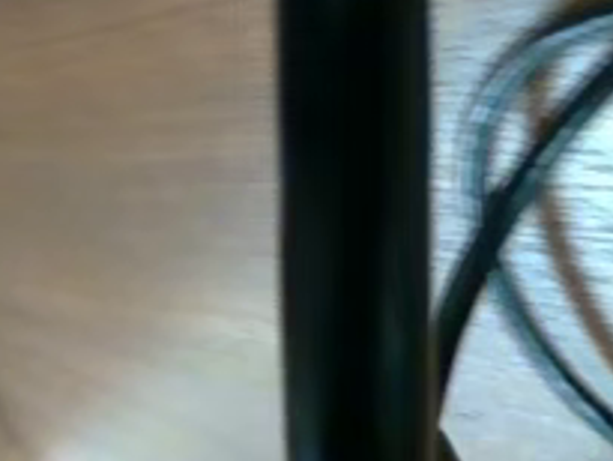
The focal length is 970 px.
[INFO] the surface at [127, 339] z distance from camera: 41.4 cm
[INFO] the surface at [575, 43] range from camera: 14.5 cm
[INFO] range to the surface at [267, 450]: 38.3 cm
